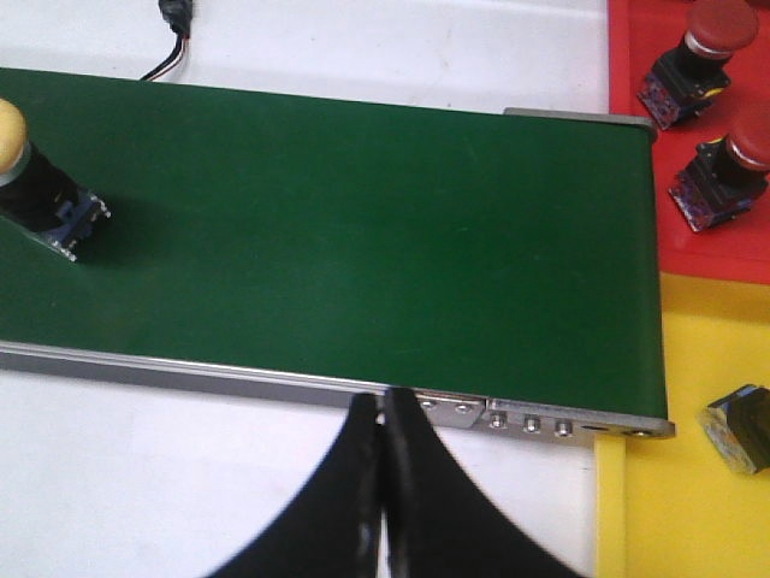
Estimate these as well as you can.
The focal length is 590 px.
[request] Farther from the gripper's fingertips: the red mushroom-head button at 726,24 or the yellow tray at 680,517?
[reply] the red mushroom-head button
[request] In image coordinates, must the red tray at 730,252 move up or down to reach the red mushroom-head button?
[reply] up
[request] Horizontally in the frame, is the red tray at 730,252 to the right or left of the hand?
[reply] right
